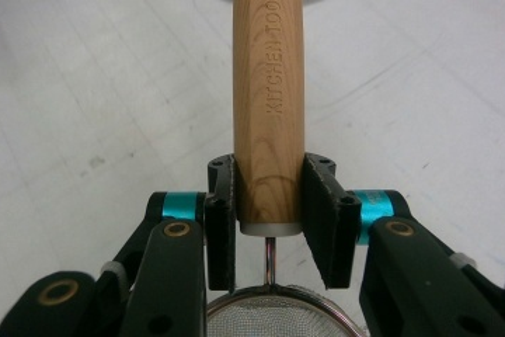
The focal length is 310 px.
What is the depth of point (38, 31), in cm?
22.1
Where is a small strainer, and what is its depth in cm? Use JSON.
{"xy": [272, 311], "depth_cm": 8.5}
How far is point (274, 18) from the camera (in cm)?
9.9
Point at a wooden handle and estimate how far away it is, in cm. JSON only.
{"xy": [267, 18], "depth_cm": 9.9}
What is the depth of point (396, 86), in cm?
18.9
